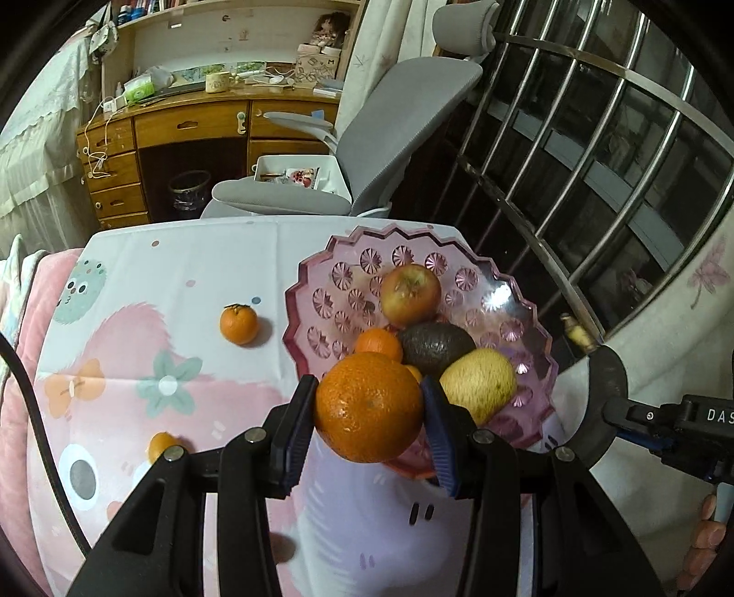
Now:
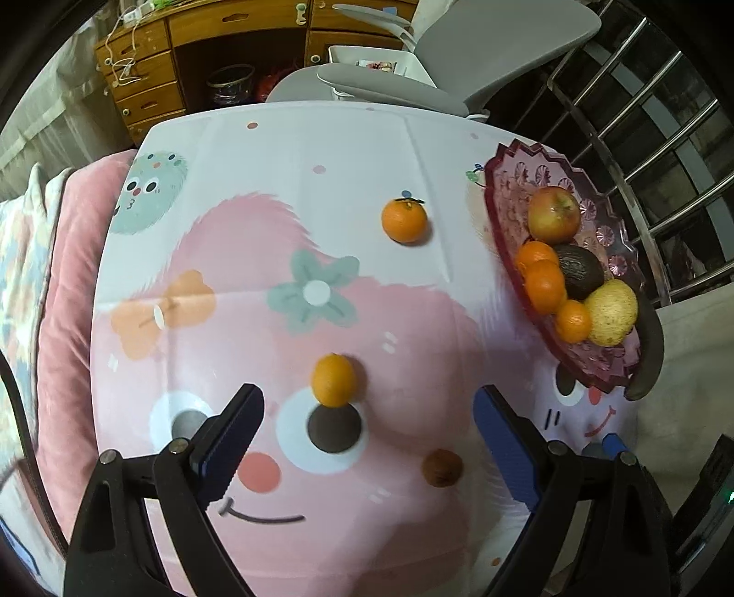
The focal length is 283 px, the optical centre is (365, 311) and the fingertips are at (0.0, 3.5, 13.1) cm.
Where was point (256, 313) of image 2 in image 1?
[128, 396]
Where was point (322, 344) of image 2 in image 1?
[165, 426]
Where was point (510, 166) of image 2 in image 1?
[349, 256]
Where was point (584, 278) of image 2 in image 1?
[441, 355]
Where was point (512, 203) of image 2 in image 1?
[358, 292]
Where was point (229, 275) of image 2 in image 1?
[116, 366]
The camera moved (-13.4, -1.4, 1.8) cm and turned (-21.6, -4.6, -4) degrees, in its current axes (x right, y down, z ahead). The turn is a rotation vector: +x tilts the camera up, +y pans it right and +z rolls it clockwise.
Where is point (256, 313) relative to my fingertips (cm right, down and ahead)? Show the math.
In image 1: (128, 396)
Lens distortion: too large to triangulate
Depth ≈ 20.8 cm
Right of the camera ≈ -8.5 cm
Down from the camera ≈ 0.1 cm
Offset = (right, down, depth) - fingertips = (-8.5, 0.1, 20.8) - (0.0, 3.5, 13.1) = (-8.5, -3.4, 7.7) cm
Is that point where the fingertips would close? no
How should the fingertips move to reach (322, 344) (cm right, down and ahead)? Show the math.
In image 1: (165, 426)
Lens distortion: too large to triangulate
Depth ≈ 21.2 cm
Right of the camera = (x - centre x) * depth / focal length = (322 - 365) * 21.2 / 283 = -3.2 cm
Down from the camera = (y - centre y) * depth / focal length = (344 - 311) * 21.2 / 283 = 2.5 cm
Offset = (right, down, depth) - fingertips = (-3.2, 2.5, 21.2) - (0.0, 3.5, 13.1) = (-3.2, -1.0, 8.1) cm
Is that point where the fingertips would close? no
